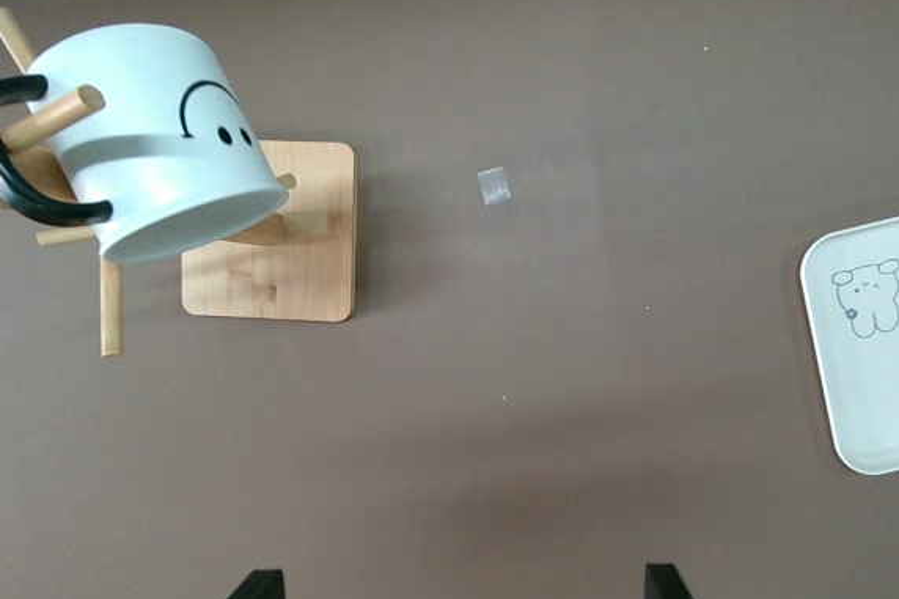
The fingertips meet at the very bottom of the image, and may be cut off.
L/R offset to the cup at 168,173 from the tips? Left: 13.6 cm
The cup at 168,173: how far above or below the gripper axis, as the wrist camera sees it? Up: 12.9 cm
What's the approach-axis offset to the cup at 168,173 from the fingertips? 10.9 cm
